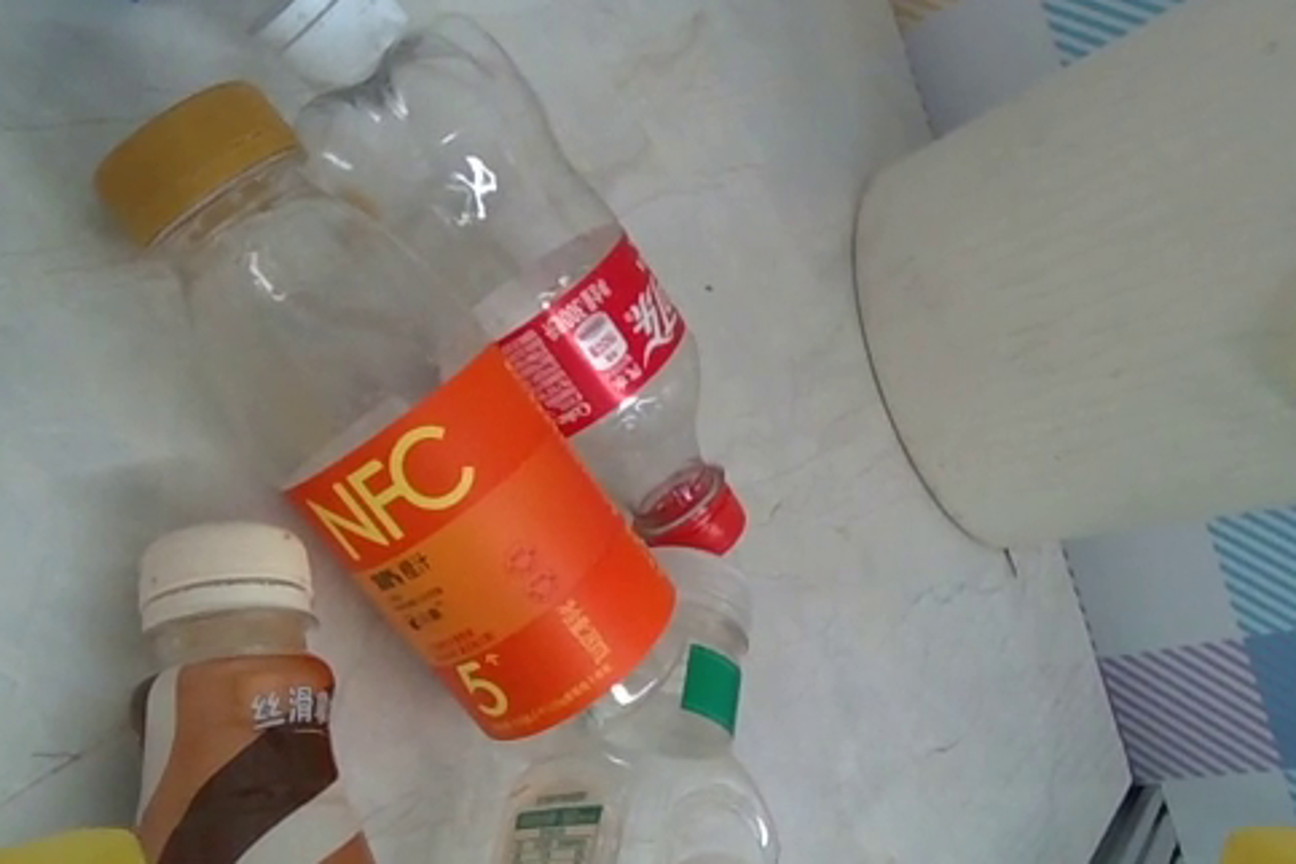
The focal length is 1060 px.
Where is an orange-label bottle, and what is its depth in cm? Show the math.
Pixel: (476, 529)
Edges: (392, 422), (599, 690)
Span in the image = sqrt((599 - 392)**2 + (690 - 422)**2) = 339 px
Real span ~ 7.2 cm
Distance from the camera = focal length * real span / span in the image = 1060 * 7.2 / 339 = 22.5 cm
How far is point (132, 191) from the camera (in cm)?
20.5
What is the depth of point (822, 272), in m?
0.49
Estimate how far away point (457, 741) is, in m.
0.27
